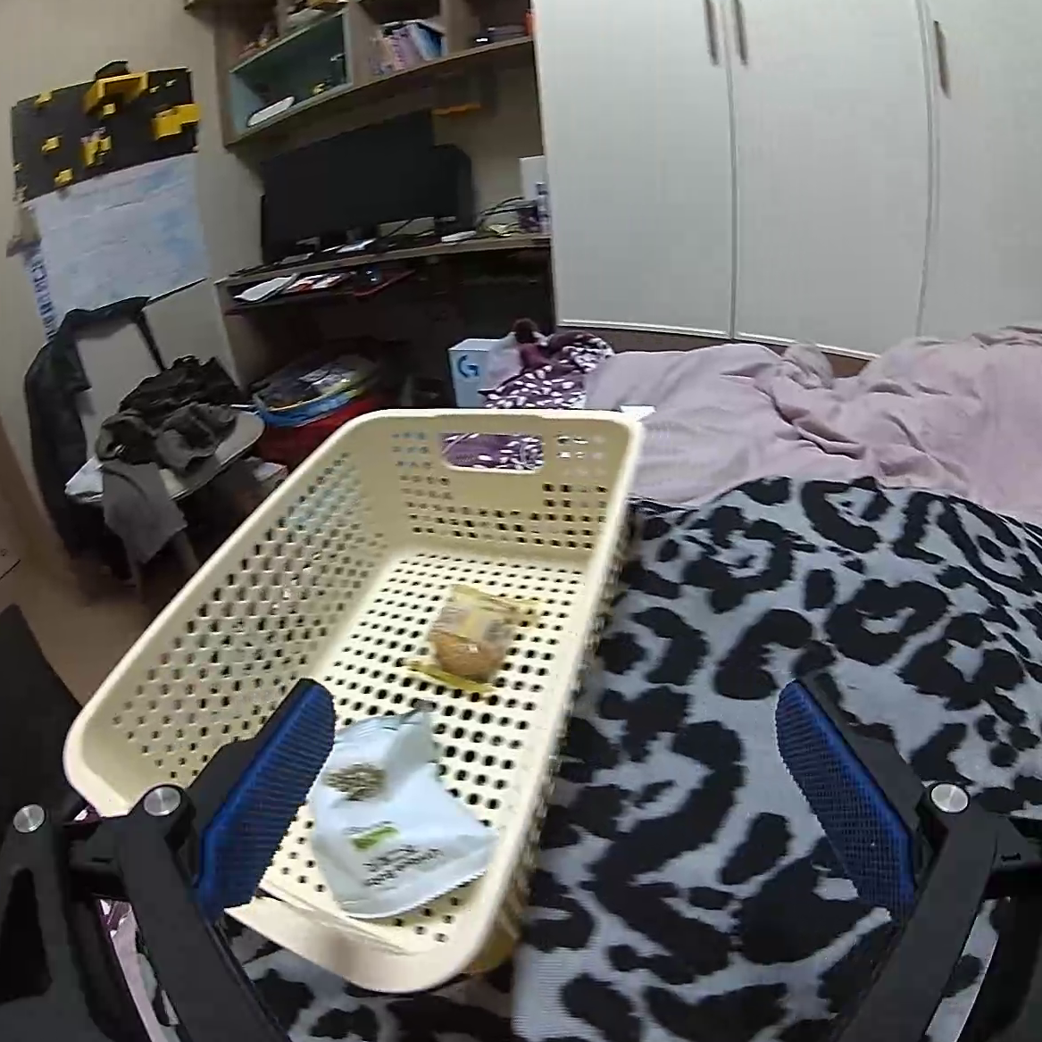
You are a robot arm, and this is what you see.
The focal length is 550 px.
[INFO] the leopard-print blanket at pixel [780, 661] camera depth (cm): 22
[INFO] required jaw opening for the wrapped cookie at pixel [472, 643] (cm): 4
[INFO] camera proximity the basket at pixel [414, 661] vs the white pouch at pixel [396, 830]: white pouch
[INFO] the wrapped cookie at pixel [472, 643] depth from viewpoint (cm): 29
